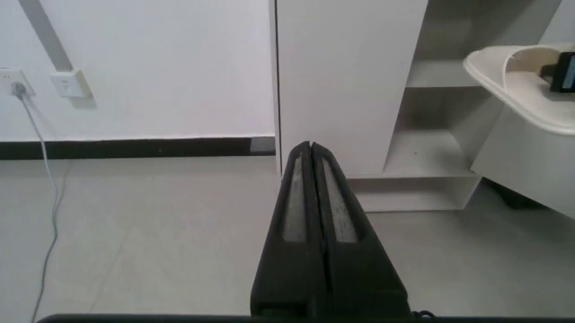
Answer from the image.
The camera is separated from the spot at (49, 277) by 639 mm.
From the viewpoint of this photo, the spot at (108, 209) is 770 mm away.
Ranking the spot at (35, 230) and the cabinet at (349, 81) by depth, the farther comes out as the spot at (35, 230).
The depth of the spot at (151, 297) is 607 mm.
The picture puts the spot at (428, 29) at a depth of 691 mm.
The spot at (508, 247) appears at a camera distance of 688 mm.
Seen from the camera, the spot at (197, 236) lies at a depth of 713 mm.
